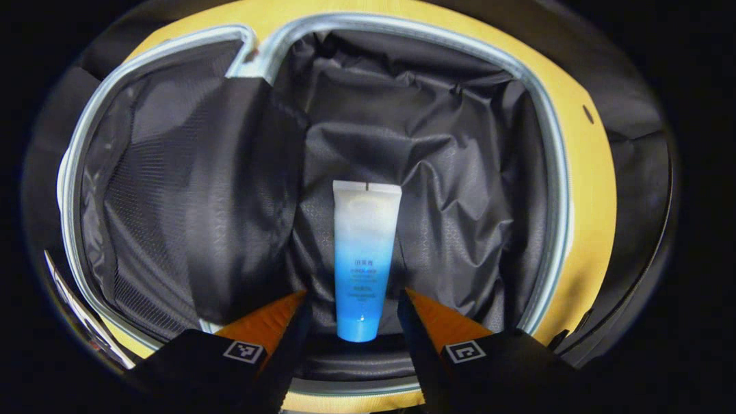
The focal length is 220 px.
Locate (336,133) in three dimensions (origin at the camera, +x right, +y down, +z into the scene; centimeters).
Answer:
(-2.3, -6.4, 15.7)

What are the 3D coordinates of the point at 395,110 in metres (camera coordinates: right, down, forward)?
(0.024, -0.091, 0.165)

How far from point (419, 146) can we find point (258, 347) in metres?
0.180

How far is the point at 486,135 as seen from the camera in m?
0.175

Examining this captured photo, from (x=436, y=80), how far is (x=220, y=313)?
265 mm

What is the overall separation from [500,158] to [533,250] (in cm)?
9.9

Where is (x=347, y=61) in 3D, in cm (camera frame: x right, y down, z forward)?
(-1.6, -14.4, 15.2)

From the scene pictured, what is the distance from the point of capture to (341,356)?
0.130 meters

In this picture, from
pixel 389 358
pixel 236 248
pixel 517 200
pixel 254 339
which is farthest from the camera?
pixel 517 200

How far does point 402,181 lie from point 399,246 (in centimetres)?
5.6

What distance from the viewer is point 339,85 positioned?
157 mm

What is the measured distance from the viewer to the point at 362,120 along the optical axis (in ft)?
0.526

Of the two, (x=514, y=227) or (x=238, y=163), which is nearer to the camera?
(x=238, y=163)

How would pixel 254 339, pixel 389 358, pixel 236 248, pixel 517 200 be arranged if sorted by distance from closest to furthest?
pixel 254 339 < pixel 236 248 < pixel 389 358 < pixel 517 200

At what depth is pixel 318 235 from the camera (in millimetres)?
154

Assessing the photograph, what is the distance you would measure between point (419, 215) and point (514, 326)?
0.151m

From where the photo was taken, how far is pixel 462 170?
171 millimetres

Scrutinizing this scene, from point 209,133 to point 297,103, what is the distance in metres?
0.072

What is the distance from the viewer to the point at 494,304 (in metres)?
0.164

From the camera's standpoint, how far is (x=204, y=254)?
3.35 inches

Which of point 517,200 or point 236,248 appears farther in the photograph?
point 517,200

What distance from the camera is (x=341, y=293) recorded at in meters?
0.135
